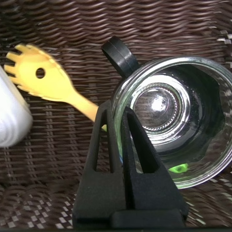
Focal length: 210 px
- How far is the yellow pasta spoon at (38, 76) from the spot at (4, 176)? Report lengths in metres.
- 0.096 metres
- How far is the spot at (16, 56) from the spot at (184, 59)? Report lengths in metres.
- 0.138 metres
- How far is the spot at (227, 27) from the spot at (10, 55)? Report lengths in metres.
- 0.187 metres
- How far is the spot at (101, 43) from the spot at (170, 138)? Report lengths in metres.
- 0.108 metres
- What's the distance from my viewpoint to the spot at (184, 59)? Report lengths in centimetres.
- 11.3 centimetres
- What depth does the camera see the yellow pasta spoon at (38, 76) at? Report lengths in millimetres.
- 175 millimetres
